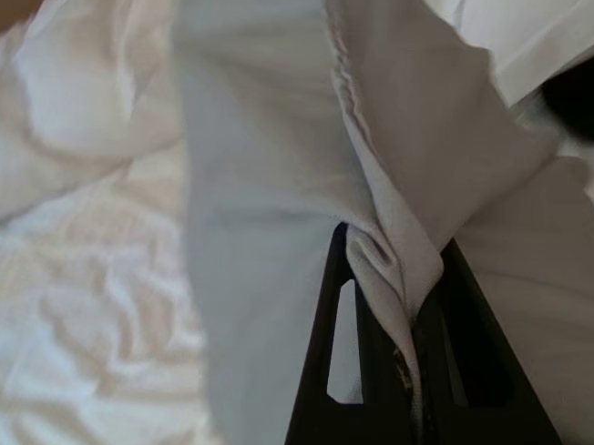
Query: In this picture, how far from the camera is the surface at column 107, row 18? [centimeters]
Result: 117 cm or so.
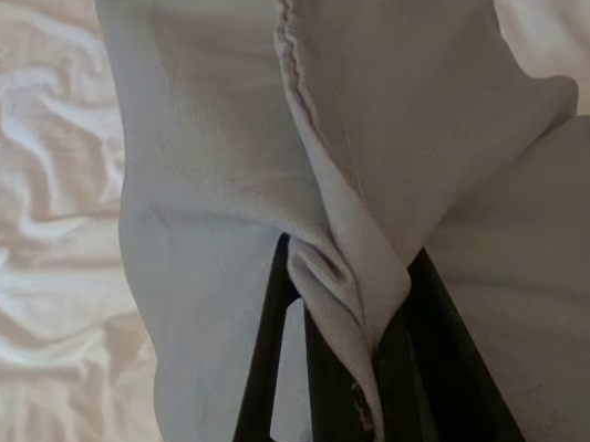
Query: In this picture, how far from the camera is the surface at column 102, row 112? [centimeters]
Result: 77 cm or so.
